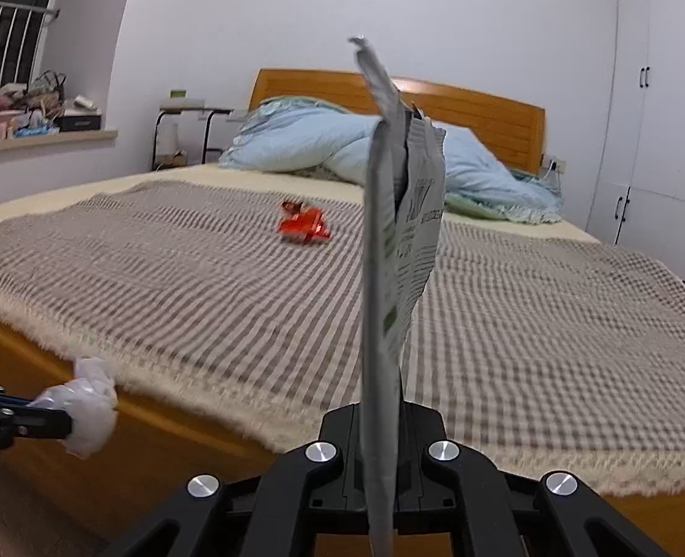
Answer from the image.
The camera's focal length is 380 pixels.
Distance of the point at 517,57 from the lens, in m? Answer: 1.730 meters.
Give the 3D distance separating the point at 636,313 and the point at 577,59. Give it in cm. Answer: 202.5 centimeters.
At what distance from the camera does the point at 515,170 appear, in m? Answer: 1.741 meters.
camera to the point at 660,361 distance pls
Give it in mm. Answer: 307 millimeters.
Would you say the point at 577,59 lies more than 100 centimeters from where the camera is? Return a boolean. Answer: True
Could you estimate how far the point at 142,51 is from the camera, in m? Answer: 1.600 meters.
